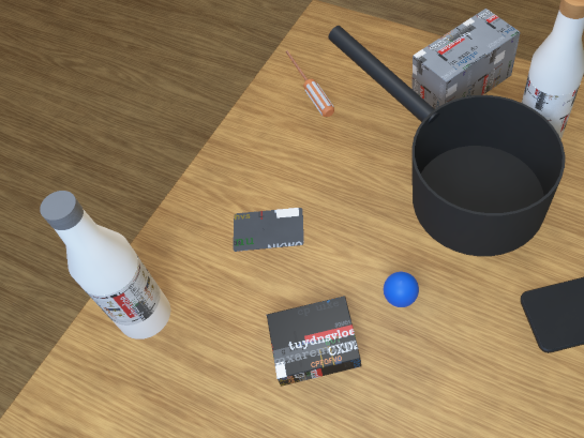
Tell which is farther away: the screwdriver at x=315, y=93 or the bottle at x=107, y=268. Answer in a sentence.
The screwdriver, it's more distant.
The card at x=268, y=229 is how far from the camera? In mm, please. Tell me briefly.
About 814 millimeters from the camera.
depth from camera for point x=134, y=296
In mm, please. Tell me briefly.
About 687 millimeters.
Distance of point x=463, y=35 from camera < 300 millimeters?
No.
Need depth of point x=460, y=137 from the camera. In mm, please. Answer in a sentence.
It's roughly 821 millimeters from the lens.
